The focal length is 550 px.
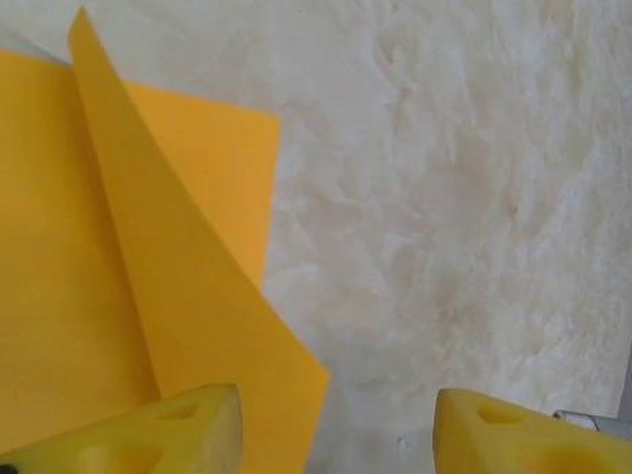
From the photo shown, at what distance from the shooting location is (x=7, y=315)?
13.2 centimetres

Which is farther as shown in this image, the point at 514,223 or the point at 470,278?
the point at 514,223

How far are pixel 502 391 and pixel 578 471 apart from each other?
0.304 m

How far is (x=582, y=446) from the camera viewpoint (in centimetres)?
7.0

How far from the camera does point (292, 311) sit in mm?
203

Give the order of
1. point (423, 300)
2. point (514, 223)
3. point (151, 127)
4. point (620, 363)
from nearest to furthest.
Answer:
point (151, 127)
point (423, 300)
point (514, 223)
point (620, 363)

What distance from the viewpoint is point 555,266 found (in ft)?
1.307

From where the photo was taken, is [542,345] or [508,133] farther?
[542,345]

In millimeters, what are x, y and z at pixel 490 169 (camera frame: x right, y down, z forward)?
(98, -38, 303)

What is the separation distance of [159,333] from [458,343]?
204 millimetres

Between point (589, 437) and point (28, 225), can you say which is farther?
point (28, 225)

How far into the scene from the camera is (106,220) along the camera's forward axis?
14.6 centimetres

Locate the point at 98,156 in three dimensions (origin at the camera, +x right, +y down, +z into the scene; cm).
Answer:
(-5.1, -1.9, 12.9)

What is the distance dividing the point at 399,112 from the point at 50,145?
14.6 cm

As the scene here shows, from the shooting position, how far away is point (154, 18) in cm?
14.9

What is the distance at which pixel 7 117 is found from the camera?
126mm

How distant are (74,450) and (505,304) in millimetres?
308

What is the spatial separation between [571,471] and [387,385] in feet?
0.611

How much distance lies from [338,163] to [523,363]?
0.787ft

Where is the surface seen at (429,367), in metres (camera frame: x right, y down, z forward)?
(0.057, 0.066, 0.280)

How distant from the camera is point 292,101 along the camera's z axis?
18.9 centimetres

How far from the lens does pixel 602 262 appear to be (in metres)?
0.482

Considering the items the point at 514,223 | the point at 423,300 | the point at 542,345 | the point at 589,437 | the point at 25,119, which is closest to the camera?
the point at 589,437
